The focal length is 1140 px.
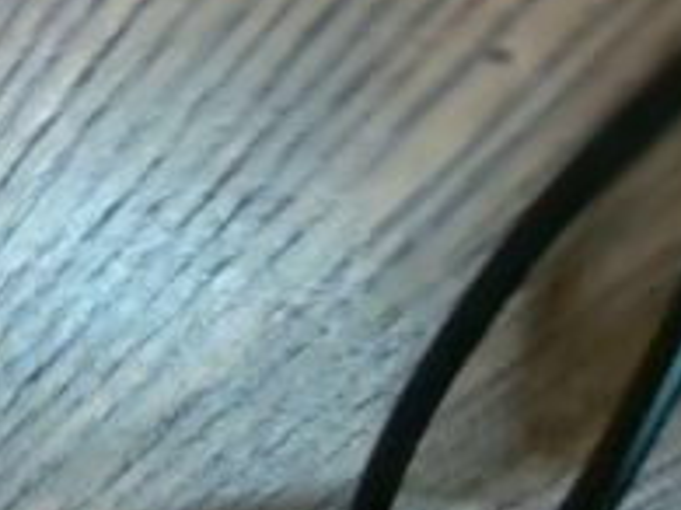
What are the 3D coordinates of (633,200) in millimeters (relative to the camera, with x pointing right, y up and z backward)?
(25, 5, -96)

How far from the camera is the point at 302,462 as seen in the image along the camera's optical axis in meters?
0.118

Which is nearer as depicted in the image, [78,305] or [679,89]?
[679,89]

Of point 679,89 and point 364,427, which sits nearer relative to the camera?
point 679,89

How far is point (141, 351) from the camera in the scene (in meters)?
0.120

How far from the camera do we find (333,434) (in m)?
0.115

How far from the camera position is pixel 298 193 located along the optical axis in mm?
107

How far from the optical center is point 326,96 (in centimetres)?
10.2

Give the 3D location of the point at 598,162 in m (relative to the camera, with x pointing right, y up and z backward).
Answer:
(0.022, 0.008, -0.096)

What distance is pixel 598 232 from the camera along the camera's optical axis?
98mm

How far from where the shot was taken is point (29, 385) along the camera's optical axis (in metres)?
0.127

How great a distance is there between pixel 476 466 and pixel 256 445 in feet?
0.077

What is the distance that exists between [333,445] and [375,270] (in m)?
0.020

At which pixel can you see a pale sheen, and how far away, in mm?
(130, 288), 117 mm

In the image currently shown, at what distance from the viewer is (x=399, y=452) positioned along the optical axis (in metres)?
0.114
